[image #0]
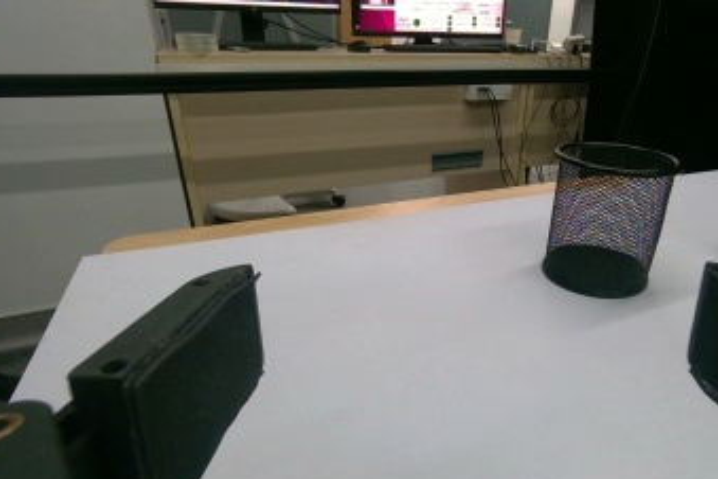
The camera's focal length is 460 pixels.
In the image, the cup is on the right.
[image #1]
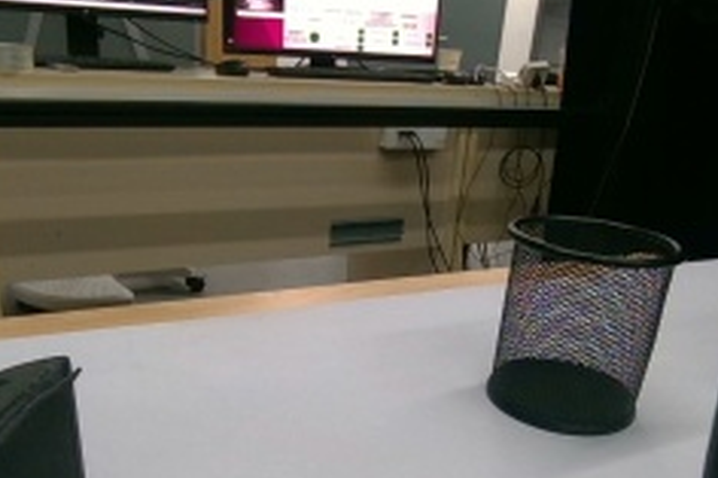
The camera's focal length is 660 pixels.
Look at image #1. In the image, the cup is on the right.
